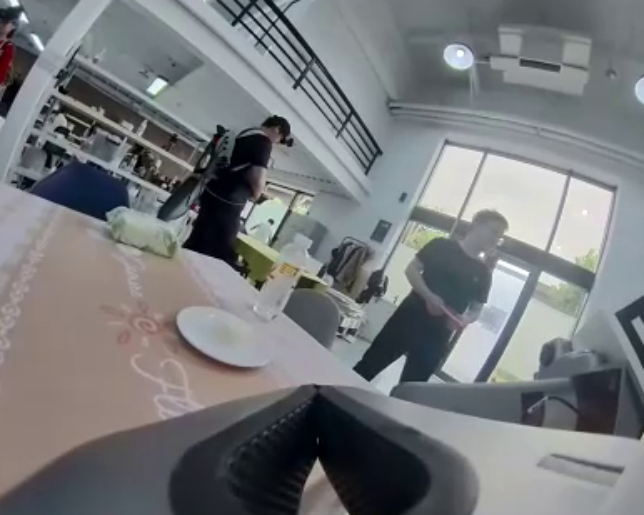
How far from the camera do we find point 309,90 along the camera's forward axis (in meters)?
3.602

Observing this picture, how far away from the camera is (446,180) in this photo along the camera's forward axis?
185.36 inches

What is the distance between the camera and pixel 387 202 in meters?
5.008

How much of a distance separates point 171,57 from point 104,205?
3.284 metres

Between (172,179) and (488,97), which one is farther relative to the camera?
(488,97)

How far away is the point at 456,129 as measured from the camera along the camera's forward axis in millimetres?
4599

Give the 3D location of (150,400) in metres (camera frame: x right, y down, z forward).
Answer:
(-0.147, 0.123, 0.173)

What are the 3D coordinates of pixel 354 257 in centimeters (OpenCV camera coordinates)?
(62.7, -0.2, 483.3)

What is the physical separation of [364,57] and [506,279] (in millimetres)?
4728

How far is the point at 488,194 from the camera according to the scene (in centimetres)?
417.2

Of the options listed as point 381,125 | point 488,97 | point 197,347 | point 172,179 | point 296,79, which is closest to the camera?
point 197,347

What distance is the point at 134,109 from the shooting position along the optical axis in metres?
2.409

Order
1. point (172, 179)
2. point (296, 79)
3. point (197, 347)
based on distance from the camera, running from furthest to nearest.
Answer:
point (296, 79), point (172, 179), point (197, 347)

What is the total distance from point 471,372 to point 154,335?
4.690 m

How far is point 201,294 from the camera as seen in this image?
46.1 centimetres

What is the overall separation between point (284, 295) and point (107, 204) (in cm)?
86.5

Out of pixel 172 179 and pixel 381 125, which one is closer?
pixel 172 179

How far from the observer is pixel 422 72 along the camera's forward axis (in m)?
4.407

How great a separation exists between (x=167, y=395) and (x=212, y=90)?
4120 millimetres

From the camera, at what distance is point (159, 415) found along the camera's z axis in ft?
0.537

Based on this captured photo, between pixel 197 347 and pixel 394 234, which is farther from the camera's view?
pixel 394 234

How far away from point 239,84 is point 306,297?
303.8 cm

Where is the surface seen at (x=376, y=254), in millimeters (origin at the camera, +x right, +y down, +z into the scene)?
(1058, -68, 4871)
